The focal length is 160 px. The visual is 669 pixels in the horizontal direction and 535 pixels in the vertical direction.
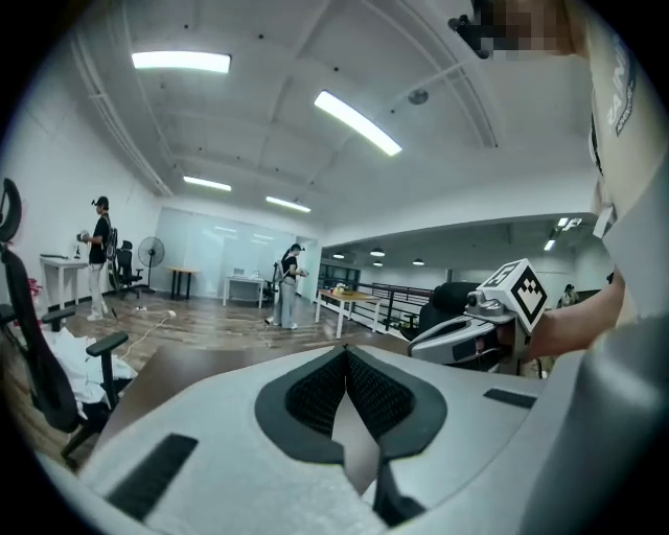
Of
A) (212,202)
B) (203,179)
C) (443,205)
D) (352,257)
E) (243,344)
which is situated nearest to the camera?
(243,344)

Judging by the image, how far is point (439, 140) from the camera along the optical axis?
2.01 metres

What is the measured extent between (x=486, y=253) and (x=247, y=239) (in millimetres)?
7632

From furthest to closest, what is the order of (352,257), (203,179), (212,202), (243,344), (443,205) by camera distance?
1. (352,257)
2. (212,202)
3. (203,179)
4. (443,205)
5. (243,344)

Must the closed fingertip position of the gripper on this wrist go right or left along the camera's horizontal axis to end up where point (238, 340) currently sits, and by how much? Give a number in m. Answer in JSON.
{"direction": "left", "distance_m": 1.464}

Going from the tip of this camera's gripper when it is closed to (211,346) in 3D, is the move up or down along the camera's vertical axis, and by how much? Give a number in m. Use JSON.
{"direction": "down", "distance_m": 0.948}

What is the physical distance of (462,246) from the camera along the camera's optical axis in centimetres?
458.0

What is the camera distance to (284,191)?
4.47 metres

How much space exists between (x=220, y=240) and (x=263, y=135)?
3.06m

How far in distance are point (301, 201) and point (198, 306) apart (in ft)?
14.05

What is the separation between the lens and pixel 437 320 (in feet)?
2.66

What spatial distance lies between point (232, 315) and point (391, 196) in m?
4.27

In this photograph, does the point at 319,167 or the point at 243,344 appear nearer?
the point at 243,344

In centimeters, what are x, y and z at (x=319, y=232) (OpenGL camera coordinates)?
(-72.3, 128.1, -556.7)

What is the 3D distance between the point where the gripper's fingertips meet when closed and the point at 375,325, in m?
3.35

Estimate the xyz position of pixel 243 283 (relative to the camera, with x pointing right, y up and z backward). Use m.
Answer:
(-2.840, -0.464, -4.223)

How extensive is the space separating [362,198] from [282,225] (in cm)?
265.2

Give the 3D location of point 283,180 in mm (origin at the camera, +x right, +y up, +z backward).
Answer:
(-1522, 2407, -3867)

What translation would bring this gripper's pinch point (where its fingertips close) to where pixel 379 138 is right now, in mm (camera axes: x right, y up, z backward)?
(484, 1636, -1467)

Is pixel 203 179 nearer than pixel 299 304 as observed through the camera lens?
Yes

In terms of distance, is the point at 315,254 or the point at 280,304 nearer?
the point at 280,304

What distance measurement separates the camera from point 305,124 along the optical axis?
7.459 ft

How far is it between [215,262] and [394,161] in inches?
204.85

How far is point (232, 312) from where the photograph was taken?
2984mm

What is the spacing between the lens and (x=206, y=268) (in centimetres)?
367.0

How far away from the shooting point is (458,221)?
2062 millimetres

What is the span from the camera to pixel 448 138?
6.229 ft
